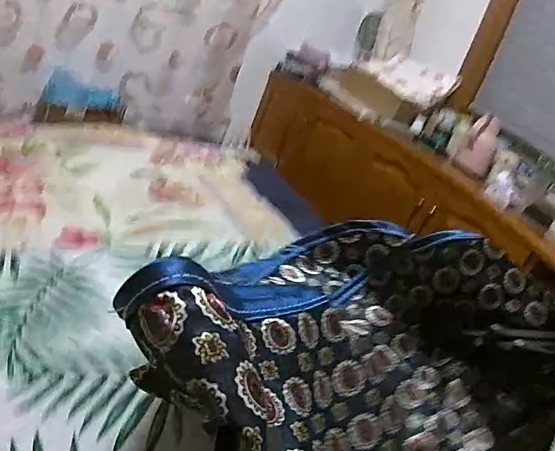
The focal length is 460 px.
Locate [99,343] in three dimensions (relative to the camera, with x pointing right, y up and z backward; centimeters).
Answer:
(-10.2, -6.4, -24.1)

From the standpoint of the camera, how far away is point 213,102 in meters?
2.125

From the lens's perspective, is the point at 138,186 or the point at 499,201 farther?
the point at 499,201

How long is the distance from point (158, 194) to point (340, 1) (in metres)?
1.674

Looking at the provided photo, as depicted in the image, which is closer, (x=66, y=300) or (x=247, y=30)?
(x=66, y=300)

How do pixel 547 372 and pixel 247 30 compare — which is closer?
pixel 547 372

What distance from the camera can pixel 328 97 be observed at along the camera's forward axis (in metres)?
1.929

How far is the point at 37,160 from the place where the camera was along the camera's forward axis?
1015 mm

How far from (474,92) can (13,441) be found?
2089 mm

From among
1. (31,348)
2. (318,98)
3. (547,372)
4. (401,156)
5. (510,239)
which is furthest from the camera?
(318,98)

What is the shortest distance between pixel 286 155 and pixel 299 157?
0.319 feet

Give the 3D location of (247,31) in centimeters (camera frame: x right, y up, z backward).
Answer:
(-12.7, 92.2, -202.0)

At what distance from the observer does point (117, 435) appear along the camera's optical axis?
0.193 metres

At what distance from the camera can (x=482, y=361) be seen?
0.618 feet

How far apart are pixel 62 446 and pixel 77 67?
6.208 ft

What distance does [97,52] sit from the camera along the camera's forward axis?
174.6 centimetres

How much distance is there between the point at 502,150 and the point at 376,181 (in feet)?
1.709

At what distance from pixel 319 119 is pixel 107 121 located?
875 mm

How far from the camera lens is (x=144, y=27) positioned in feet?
5.885

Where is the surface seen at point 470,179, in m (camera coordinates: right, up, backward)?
(0.689, 0.191, -1.550)

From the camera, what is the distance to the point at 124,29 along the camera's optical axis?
5.767 feet

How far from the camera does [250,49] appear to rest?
2106mm

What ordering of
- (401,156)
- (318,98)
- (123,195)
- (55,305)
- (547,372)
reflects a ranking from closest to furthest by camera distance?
(547,372) → (55,305) → (123,195) → (401,156) → (318,98)
